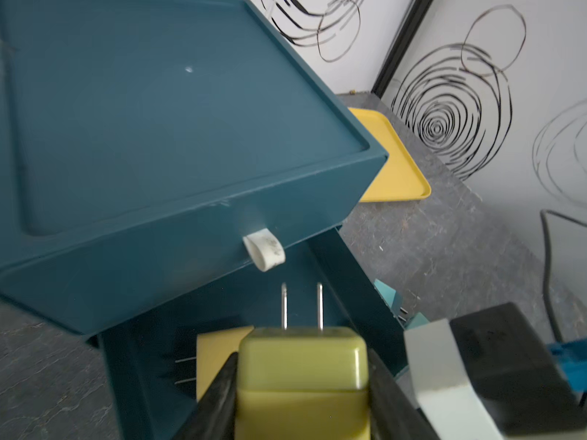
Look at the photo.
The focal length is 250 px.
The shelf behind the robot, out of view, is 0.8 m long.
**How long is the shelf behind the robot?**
The shelf is 0.8 m long.

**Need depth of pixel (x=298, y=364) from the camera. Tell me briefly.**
7.4 cm or so.

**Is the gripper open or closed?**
The gripper is closed around a two-pronged plug.

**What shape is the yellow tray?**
The yellow tray is rectangular with rounded corners.

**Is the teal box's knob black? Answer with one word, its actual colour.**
White

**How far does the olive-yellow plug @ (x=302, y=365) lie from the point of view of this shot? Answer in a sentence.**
I'd estimate 7.4 cm.

